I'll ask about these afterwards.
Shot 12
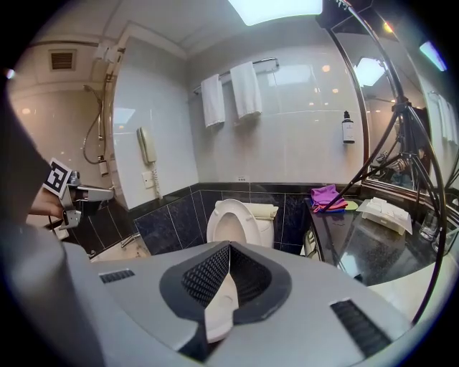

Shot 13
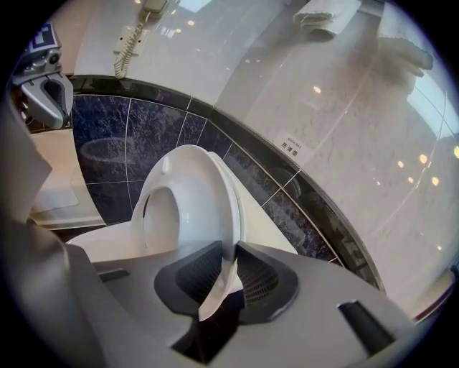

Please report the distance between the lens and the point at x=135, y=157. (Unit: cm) 39.4
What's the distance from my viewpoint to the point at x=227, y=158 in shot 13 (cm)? 39.6
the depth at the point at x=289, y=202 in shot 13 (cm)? 25.6
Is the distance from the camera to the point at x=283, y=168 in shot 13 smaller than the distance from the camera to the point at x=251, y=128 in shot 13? Yes
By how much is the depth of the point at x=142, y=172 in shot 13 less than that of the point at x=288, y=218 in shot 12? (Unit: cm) 18.6
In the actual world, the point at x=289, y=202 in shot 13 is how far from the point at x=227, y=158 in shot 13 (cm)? 26.0
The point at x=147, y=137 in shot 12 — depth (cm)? 46.6
